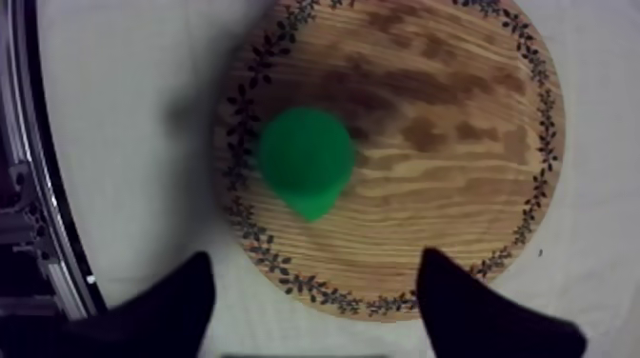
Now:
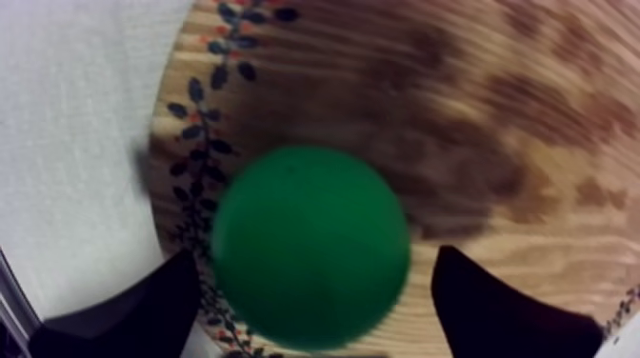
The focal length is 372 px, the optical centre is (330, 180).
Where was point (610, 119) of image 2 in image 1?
[469, 85]
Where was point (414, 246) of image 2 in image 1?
[360, 169]
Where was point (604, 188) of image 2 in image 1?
[477, 127]
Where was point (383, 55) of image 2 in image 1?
[331, 67]
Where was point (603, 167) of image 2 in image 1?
[471, 114]
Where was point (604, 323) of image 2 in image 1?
[515, 228]
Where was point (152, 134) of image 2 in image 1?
[217, 115]
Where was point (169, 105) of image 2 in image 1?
[227, 99]
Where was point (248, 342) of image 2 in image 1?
[268, 249]
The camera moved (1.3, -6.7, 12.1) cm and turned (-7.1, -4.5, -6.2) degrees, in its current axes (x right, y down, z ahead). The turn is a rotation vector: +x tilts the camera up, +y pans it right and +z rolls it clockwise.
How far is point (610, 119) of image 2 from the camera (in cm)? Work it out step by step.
Match in image 1: (469, 85)
Lens distortion: too large to triangulate
Depth ≈ 13.0 cm
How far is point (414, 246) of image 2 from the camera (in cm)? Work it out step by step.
Match in image 1: (360, 169)
Lens distortion: small
Corrected for the turn = (360, 169) rotated by (7.1, 4.5, 6.2) degrees = (394, 127)
Disparity in y = 127 - 246 = -119 px
Pixels from centre = 127 - 180 = -53 px
Depth = (focal length × move down - pixels from centre × move ahead) / disparity = (372 × (-6.7) - (-53) × 12.1) / (-119) = (-2492.4 - (-641.3)) / (-119) = -1851.1 / (-119) = 15.6 cm
